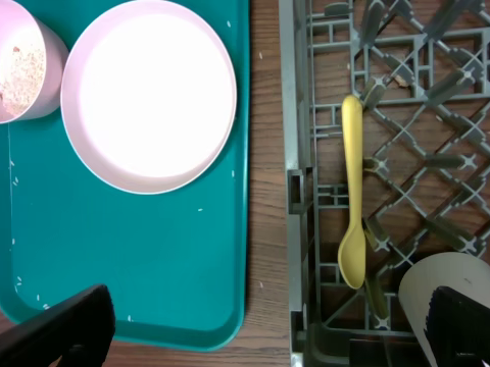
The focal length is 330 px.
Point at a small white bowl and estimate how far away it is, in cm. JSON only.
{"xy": [148, 83], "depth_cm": 33.6}
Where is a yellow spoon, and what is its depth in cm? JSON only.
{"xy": [352, 244], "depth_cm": 26.9}
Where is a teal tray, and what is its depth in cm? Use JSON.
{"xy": [83, 234], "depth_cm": 36.6}
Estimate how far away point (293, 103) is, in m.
0.211
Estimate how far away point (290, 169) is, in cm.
21.5
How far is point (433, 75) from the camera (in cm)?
27.6
